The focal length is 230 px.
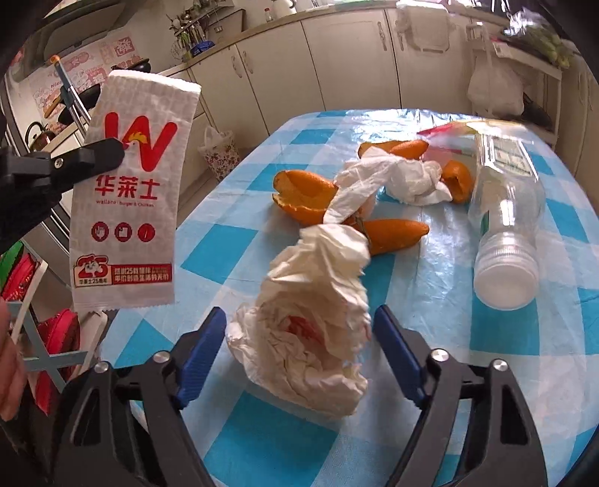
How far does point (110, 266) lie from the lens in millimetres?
96

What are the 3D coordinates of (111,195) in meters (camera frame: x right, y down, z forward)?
(-0.100, -0.029, 0.090)

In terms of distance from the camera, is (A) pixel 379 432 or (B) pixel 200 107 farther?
(B) pixel 200 107

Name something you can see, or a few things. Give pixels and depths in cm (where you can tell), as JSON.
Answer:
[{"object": "twisted white tissue", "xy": [404, 176]}, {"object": "empty clear plastic bottle", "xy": [509, 210]}, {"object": "crumpled white napkin wad", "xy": [315, 330], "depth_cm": 8.3}, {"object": "white-and-red fast-food paper sleeve", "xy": [131, 195], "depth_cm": 9.9}]

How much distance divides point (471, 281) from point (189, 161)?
54.58 inches

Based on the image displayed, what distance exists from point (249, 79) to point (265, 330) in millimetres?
1279

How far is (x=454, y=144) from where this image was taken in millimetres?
186

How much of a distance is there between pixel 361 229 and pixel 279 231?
0.074 meters

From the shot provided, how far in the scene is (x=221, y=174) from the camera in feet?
3.962

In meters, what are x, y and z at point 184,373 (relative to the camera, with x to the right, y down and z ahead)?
(-0.040, 0.043, 0.065)

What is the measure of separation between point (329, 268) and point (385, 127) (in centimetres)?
29.8

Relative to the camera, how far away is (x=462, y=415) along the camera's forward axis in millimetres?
68

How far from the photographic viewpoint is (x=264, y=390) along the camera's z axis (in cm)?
10.5

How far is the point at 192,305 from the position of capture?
0.155 meters

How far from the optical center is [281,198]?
189mm

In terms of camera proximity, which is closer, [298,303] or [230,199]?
[298,303]

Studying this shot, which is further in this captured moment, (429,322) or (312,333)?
(429,322)

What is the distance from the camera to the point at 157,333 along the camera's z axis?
14.2 centimetres
